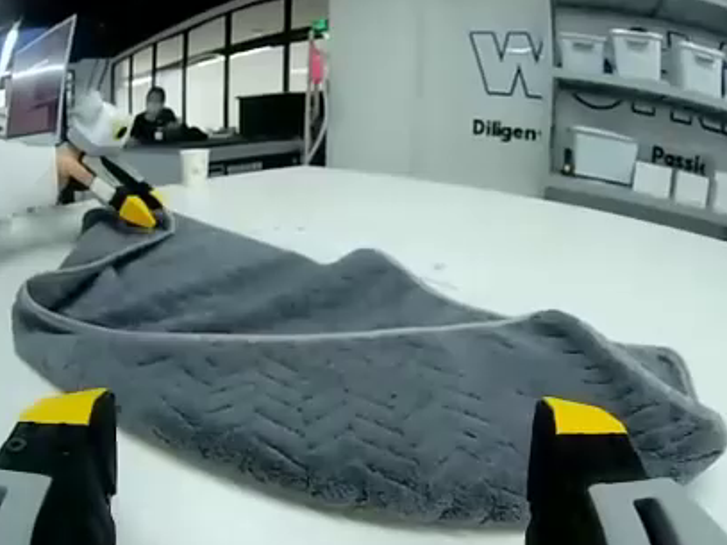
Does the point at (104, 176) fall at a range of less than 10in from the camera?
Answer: nope
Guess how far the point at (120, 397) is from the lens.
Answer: 7in
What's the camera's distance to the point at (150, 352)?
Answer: 8in
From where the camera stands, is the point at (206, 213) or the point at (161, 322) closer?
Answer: the point at (161, 322)
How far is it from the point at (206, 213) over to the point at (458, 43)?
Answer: 95in
